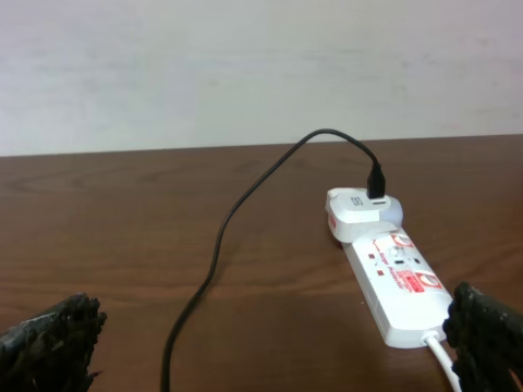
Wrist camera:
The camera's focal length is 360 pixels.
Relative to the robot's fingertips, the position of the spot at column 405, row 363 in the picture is lower.
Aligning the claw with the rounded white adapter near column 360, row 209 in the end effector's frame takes 94 mm to the right and 88 mm down.
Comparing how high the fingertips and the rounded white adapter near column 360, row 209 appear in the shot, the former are lower.
